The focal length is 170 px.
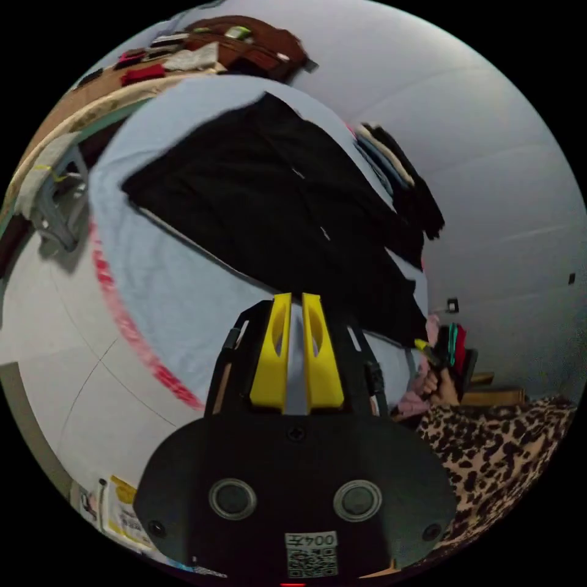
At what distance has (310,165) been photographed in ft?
0.88

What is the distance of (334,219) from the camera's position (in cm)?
30.5

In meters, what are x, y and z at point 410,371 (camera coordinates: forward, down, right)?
(0.532, 0.270, 0.429)

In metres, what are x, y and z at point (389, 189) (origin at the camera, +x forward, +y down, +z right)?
(0.705, -0.571, 0.477)

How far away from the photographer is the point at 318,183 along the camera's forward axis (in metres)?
0.28

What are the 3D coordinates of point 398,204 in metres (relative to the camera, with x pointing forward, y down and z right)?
(0.724, -0.496, 0.528)

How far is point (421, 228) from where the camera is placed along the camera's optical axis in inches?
29.61

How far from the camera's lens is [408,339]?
19.04 inches

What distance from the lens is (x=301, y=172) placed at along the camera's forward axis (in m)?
0.26

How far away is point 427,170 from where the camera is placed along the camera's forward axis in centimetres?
74.7

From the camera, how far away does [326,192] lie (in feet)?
0.96

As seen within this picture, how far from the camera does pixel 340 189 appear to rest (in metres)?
0.31
